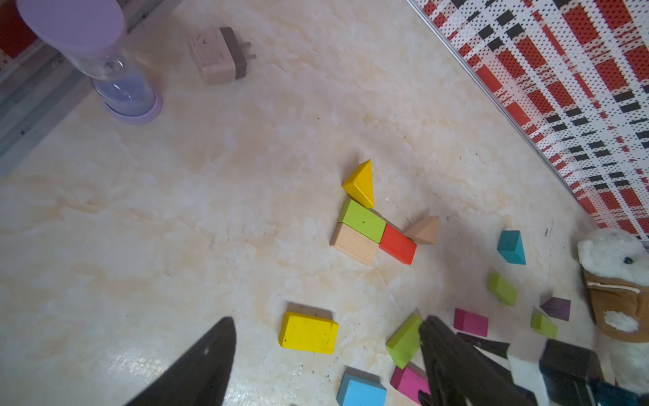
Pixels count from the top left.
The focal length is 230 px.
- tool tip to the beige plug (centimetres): 25.0
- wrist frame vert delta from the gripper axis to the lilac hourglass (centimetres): 9.3 up
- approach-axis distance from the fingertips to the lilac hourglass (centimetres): 11.0
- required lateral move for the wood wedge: right
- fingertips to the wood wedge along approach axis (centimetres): 19.9
